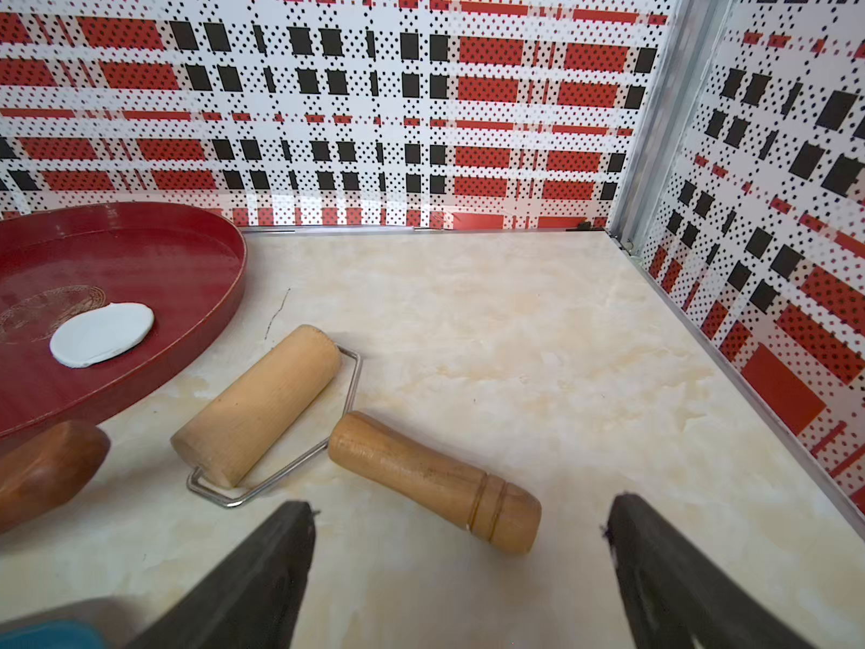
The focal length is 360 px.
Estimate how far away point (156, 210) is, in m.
0.392
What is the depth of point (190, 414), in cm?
23.7
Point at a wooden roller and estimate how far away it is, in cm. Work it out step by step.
Location: (466, 494)
Edge pixels: (335, 428), (536, 531)
Size in the image = sqrt((536 - 335)**2 + (531 - 428)**2) = 226 px
Actual size ~ 11.5 cm
Distance from the camera = focal length * actual size / size in the image = 360 * 11.5 / 226 = 18.3 cm
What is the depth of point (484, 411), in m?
0.250
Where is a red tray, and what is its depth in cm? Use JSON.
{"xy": [26, 271], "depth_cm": 33.6}
